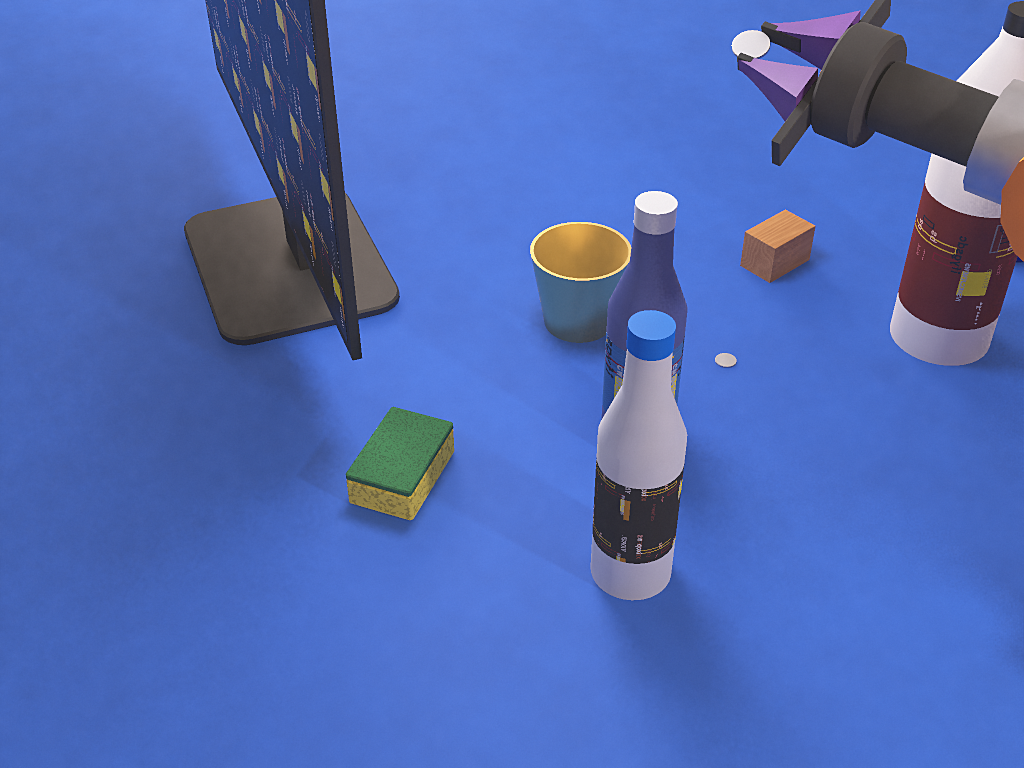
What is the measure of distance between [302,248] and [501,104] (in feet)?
1.513

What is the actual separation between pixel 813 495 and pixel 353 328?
0.383 meters

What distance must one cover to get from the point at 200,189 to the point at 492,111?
1.139ft

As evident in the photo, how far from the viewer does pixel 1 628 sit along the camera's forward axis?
912 mm

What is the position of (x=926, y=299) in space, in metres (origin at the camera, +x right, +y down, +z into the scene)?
(0.355, -0.072, 1.097)

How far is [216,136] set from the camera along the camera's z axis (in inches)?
56.38

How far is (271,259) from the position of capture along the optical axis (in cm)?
123.6

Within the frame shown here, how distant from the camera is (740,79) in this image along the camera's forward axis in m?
1.528

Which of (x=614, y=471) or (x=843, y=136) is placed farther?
(x=614, y=471)

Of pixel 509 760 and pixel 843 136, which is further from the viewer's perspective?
pixel 509 760

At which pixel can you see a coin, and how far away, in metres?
(725, 360), 1.131 metres

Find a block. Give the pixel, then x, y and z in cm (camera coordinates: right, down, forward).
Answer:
(777,245), at (24.8, -13.0, 119.7)

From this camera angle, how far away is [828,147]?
4.623 feet

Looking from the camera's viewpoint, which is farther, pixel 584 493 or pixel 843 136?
pixel 584 493

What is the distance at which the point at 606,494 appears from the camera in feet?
2.866

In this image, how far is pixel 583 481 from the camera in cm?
102.1

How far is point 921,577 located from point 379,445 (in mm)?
422

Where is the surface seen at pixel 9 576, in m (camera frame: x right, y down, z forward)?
(-0.373, 0.143, 0.949)

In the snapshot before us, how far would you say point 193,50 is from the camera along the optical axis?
62.64 inches
